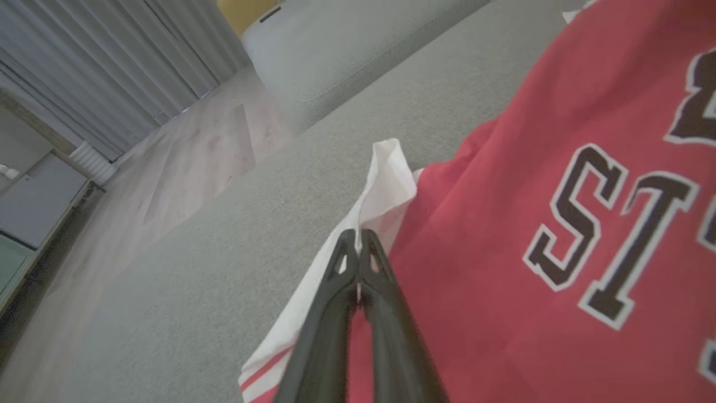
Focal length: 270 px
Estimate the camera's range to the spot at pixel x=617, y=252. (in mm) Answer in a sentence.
In this image, the depth of the spot at pixel x=617, y=252 is roughly 93 millimetres.
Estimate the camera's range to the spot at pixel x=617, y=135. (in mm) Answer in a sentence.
In this image, the depth of the spot at pixel x=617, y=135 is roughly 118 millimetres.
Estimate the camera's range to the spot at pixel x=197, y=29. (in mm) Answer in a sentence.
In this image, the depth of the spot at pixel x=197, y=29 is roughly 2826 millimetres.
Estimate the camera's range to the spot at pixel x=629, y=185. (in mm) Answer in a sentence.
In this image, the depth of the spot at pixel x=629, y=185 is roughly 104 millimetres.
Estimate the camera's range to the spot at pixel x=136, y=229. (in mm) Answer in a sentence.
In this image, the depth of the spot at pixel x=136, y=229 is roughly 1445 millimetres.
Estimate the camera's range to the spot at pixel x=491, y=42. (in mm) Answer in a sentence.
In this image, the depth of the spot at pixel x=491, y=42 is roughly 253 millimetres.
